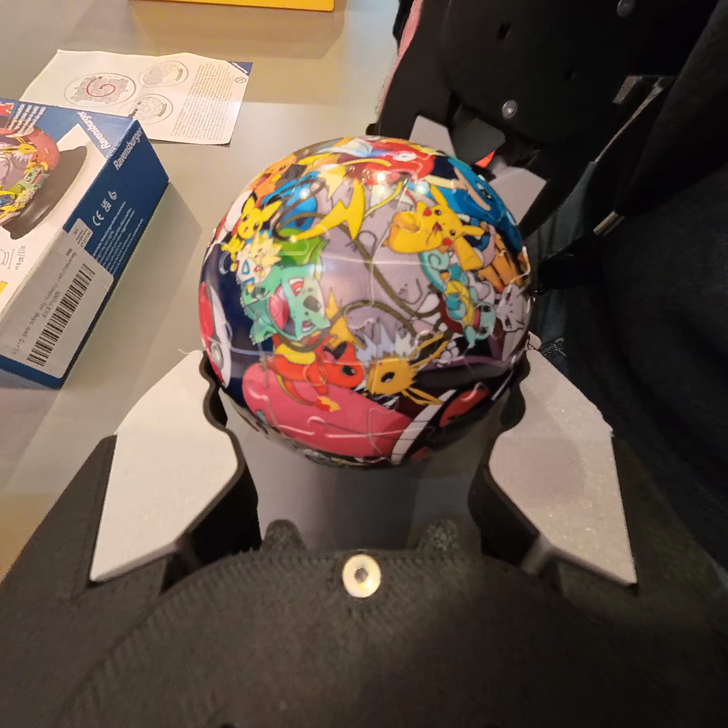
| the spot at column 142, row 86 vs the spot at column 558, row 260 closest | the spot at column 558, row 260 |
| the spot at column 134, row 101 depth estimate | 0.303 meters |
| the spot at column 593, row 272/the spot at column 705, row 280 closer to camera | the spot at column 705, row 280 |
| the spot at column 184, row 416 depth (from camera) | 0.085 meters |
| the spot at column 362, row 338 camera distance | 0.073 meters |
